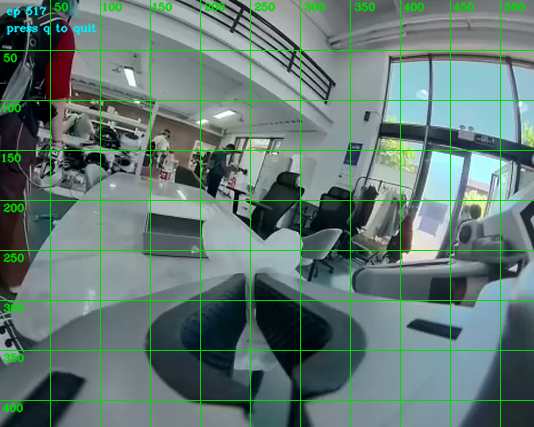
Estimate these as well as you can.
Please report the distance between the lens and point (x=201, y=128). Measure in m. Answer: 5.05 m
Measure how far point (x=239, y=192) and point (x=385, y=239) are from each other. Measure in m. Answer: 2.53 m
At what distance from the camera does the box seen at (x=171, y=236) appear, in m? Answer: 0.36 m
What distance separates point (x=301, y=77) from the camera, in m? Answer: 2.90 m
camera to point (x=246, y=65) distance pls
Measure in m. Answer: 2.03 m
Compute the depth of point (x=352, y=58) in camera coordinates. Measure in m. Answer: 3.04 m
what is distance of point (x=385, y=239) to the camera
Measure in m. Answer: 2.68 m
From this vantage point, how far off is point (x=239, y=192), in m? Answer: 1.85 m
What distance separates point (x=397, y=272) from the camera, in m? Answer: 0.12 m
